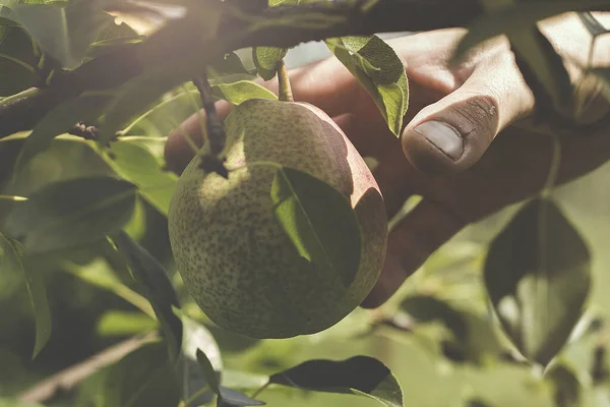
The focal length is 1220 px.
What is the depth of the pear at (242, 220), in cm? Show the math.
Endpoints: (273, 99), (273, 339)
Real size ≈ 7.8 cm
Apparent size = 339 - 99 = 240 px
Distance = focal length · real size / apparent size = 1220 · 7.8 / 240 = 39.6 cm
